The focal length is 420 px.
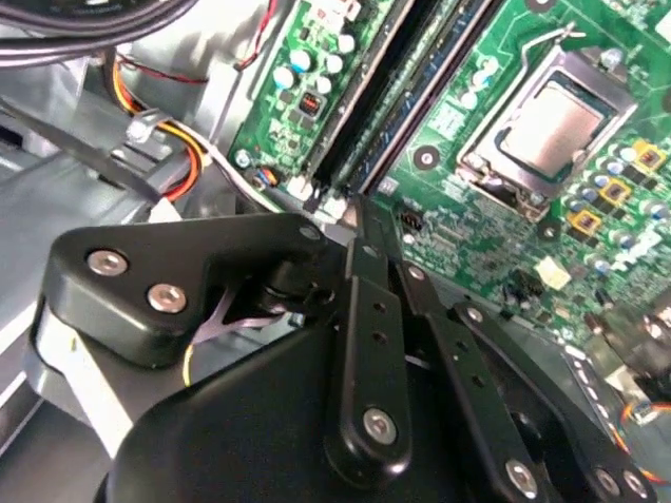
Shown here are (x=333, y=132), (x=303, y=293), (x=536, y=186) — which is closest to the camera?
(x=303, y=293)

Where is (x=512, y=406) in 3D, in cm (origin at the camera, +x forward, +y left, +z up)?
(10.4, -4.4, -3.9)

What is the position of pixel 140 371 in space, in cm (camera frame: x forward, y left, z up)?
(7.2, 3.4, -2.1)

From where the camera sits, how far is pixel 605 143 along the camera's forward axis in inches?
7.18

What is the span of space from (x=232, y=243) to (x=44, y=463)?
136 mm

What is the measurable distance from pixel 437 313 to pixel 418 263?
0.109 meters

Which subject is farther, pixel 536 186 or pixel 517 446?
pixel 536 186

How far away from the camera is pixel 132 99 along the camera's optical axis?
0.164 m

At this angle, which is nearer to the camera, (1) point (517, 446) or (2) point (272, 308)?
(1) point (517, 446)

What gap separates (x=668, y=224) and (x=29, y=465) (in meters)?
0.300

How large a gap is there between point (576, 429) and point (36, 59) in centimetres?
17.0

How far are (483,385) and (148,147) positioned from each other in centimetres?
16.0

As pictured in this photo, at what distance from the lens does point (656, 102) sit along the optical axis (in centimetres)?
17.6

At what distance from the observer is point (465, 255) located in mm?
219

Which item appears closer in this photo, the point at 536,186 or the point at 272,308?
the point at 272,308

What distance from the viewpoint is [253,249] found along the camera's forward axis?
3.97 inches

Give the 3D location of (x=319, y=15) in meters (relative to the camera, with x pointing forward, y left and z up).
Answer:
(0.145, 0.006, 0.083)

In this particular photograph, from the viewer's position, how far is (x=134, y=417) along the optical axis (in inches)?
2.53

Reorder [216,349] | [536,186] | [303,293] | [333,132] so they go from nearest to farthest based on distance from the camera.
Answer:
[303,293] → [333,132] → [536,186] → [216,349]

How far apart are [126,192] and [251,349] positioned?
0.510 ft

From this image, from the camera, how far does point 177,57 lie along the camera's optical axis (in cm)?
19.0

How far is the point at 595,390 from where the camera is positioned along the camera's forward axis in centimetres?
22.9

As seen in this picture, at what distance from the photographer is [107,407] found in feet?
0.221
